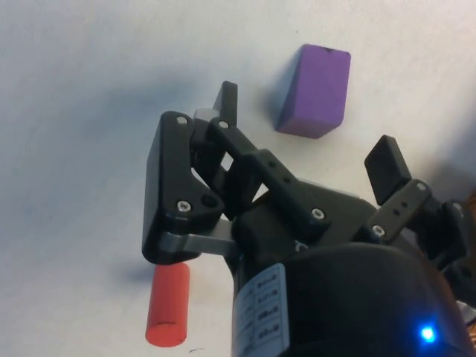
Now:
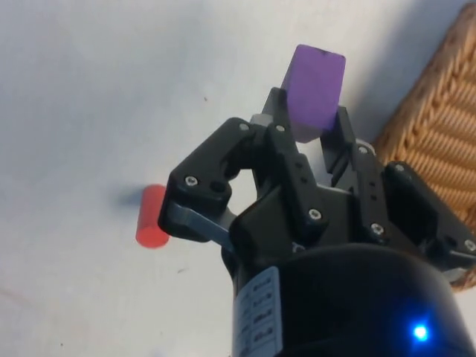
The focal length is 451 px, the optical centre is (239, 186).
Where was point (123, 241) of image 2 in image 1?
[127, 317]
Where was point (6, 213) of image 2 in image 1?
out of view
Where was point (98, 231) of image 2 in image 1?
[98, 306]
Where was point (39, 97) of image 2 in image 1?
[34, 161]
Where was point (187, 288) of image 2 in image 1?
out of view
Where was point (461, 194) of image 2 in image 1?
out of view
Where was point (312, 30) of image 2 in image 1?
[385, 98]
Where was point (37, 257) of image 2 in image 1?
[24, 331]
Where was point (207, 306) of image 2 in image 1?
out of view
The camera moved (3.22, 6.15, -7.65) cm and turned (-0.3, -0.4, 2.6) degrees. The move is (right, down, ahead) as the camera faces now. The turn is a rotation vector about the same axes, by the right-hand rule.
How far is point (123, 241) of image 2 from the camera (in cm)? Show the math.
Match in image 1: (127, 317)
Lens distortion: small
With the camera's turn undone = (127, 317) rotated by (0.3, 0.4, -2.6) degrees = (136, 319)
Shift in y = 319 − 241 = 78 px
Pixels from centre = 319 − 186 = 133 px
Depth = (focal length × move down − pixels from centre × move ahead) ÷ shift = (451 × 6.15 − 133 × (-7.65)) ÷ 78 = (2773.65 − (-1017.45)) ÷ 78 = 3791.1 ÷ 78 = 48.6 cm
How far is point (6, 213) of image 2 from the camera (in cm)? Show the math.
Match in image 1: out of view, so can't triangulate
Depth ≈ 45.3 cm
